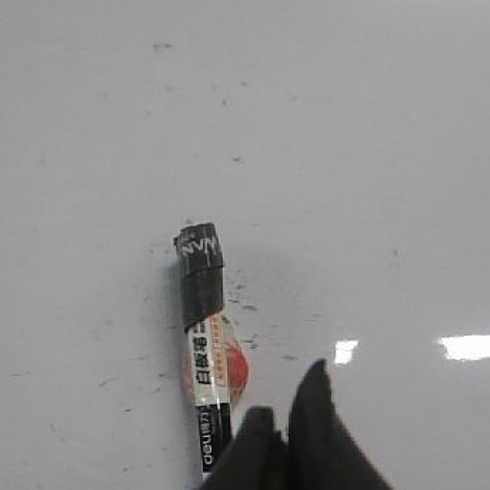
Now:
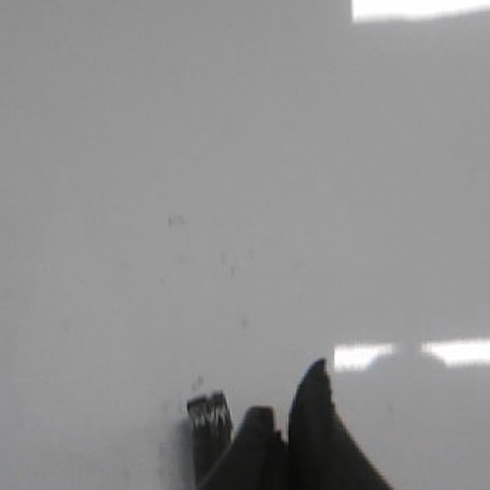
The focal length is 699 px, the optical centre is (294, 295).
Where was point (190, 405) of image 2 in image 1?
[178, 239]
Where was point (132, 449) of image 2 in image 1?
[114, 296]
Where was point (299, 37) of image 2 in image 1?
out of view
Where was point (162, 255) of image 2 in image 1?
[146, 90]
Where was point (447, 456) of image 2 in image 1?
[459, 304]
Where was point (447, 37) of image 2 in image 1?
out of view
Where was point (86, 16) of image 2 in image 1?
out of view
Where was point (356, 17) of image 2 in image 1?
out of view
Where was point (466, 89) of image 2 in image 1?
out of view
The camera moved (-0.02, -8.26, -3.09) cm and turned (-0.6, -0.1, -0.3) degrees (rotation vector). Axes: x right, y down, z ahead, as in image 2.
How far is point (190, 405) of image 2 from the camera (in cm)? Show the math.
Match in image 1: (178, 239)
Lens distortion: small
Corrected for the turn = (178, 239) rotated by (0.6, 0.1, 0.3) degrees = (179, 231)
Parallax in y = 231 - 405 = -174 px
Pixels from centre = 231 - 295 = -64 px
Depth = (focal length * move down - pixels from centre * move ahead) / parallax = (699 * (-8.26) - (-64) * (-3.09)) / (-174) = (-5773.74 - 197.76) / (-174) = -5971.5 / (-174) = 34.3 cm
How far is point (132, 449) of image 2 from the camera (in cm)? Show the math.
Match in image 1: (114, 296)
Lens distortion: small
Corrected for the turn = (114, 296) rotated by (0.6, 0.1, 0.3) degrees = (115, 288)
Parallax in y = 288 - 449 = -161 px
Pixels from centre = 288 - 295 = -7 px
Depth = (focal length * move down - pixels from centre * move ahead) / parallax = (699 * (-8.26) - (-7) * (-3.09)) / (-161) = (-5773.74 - 21.63) / (-161) = -5795.37 / (-161) = 36.0 cm
